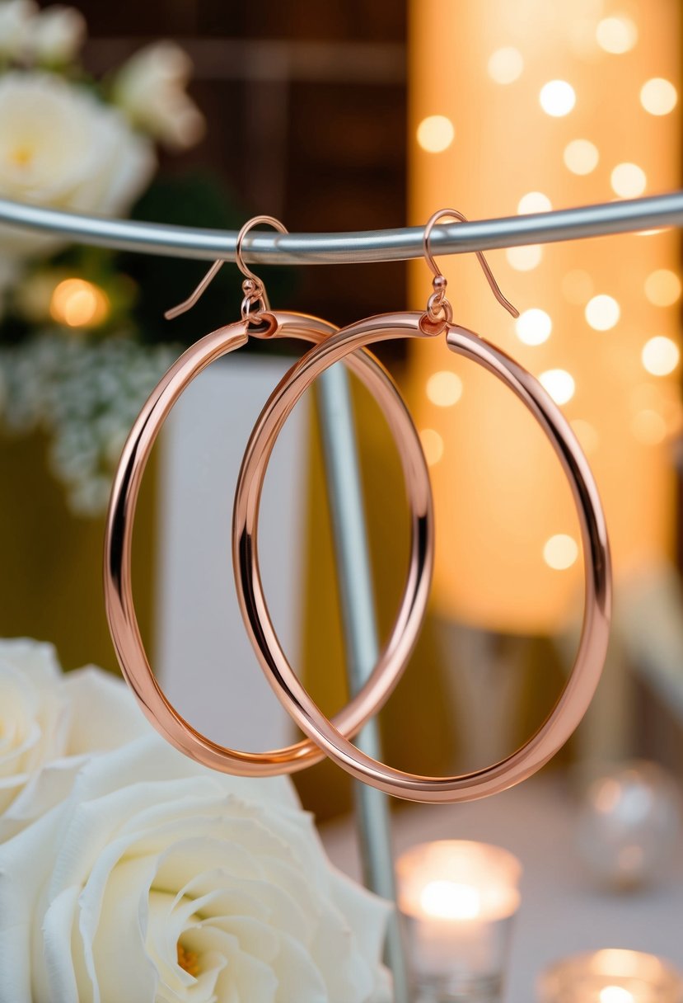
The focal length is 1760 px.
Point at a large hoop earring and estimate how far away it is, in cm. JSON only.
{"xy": [581, 498], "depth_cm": 21.1}
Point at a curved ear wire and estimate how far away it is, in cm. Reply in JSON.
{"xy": [241, 265], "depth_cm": 22.3}
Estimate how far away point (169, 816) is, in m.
0.234
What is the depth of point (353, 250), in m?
0.216
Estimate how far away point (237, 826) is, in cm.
23.5
